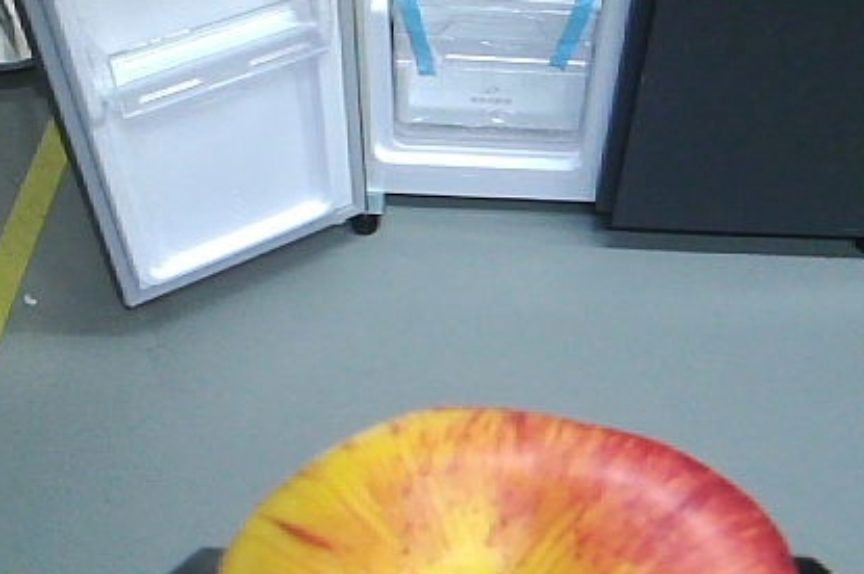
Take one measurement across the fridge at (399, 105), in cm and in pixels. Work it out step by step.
Real size ≈ 75.7 cm
Endpoints: (55, 105), (613, 105)
Apparent size = 613 − 55 = 558 px
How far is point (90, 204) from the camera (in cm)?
127.8
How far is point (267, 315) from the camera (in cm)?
149.6
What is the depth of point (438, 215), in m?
1.647
